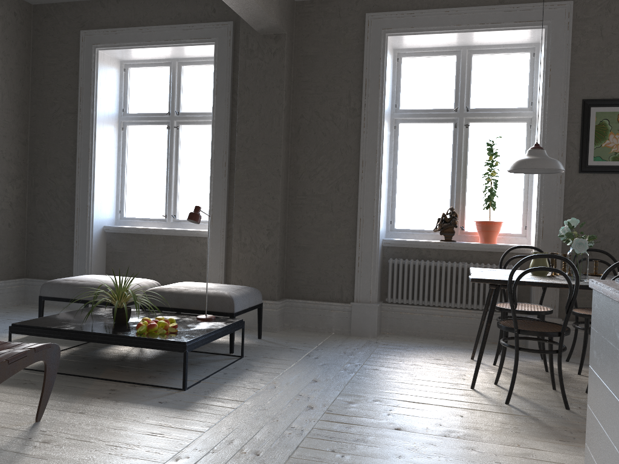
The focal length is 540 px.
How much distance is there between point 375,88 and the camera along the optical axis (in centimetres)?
490

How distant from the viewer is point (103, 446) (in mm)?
2408

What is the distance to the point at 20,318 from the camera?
513 cm

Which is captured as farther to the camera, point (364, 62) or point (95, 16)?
point (95, 16)

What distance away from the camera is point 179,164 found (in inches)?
233

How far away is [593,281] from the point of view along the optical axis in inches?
85.6

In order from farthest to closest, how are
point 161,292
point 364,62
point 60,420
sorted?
point 364,62, point 161,292, point 60,420

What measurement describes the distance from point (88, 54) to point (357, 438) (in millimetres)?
5007

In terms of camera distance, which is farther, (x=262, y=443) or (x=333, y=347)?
(x=333, y=347)

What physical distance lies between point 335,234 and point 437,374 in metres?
1.74

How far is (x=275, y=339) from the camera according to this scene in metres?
4.69

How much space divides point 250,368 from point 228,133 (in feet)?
8.16

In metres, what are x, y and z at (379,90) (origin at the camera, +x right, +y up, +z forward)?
(0.43, 1.29, 4.89)

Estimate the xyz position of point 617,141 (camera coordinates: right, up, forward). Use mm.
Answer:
(2352, 746, 4420)

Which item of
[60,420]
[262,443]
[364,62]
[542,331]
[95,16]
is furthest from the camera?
[95,16]

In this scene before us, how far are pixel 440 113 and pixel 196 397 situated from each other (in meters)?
3.45

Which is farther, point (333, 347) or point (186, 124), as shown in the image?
point (186, 124)

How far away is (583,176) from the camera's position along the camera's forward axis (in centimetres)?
449

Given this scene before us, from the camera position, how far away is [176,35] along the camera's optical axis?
213 inches

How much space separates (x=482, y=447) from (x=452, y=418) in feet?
1.23

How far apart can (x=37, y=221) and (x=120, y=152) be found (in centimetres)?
117

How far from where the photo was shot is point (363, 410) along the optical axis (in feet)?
9.84

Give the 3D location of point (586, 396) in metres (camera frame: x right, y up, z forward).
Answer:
(1.63, -1.05, 3.43)
